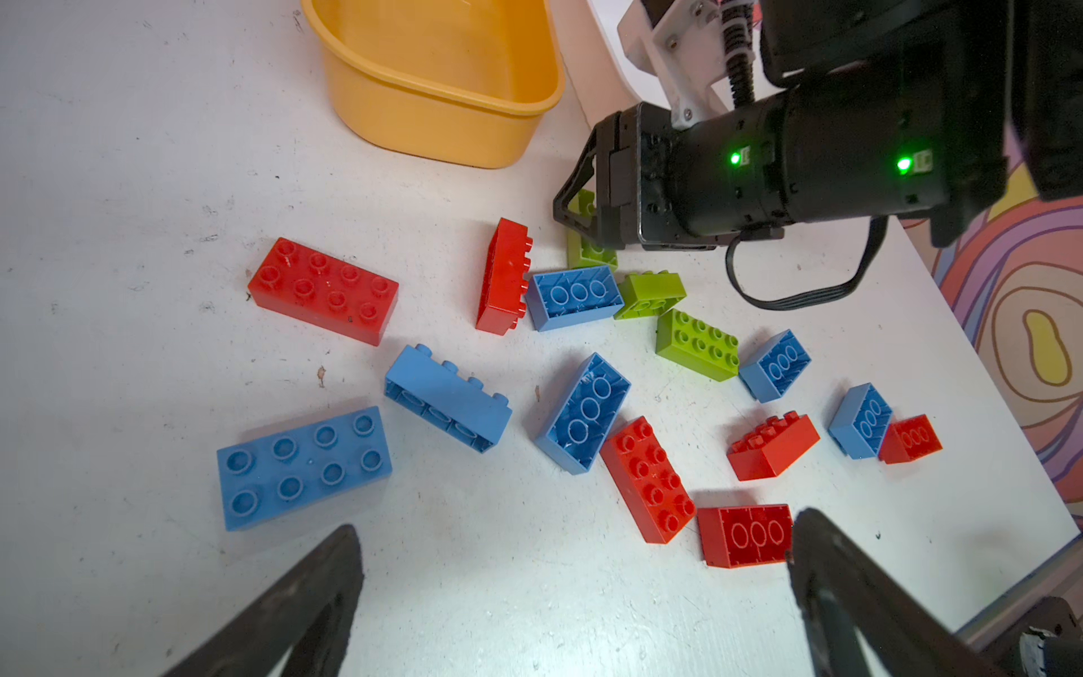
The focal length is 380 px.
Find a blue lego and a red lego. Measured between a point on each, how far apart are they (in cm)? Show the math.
Blue lego: at (577, 426), depth ≈ 22.7 cm
Red lego: at (306, 285), depth ≈ 19.7 cm
Gap in the image plane ≈ 16.2 cm
Depth gap = 22.7 − 19.7 = 3.0 cm
Total distance = √(gap in the image plane² + depth gap²) = √(16.2² + 3.0²) = 16.5 cm
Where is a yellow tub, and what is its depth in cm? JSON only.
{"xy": [468, 45], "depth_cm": 34.5}
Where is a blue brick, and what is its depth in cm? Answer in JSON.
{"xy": [284, 471], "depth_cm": 16.5}
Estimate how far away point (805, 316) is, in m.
0.395
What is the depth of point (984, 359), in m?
0.560
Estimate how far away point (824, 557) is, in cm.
7.1
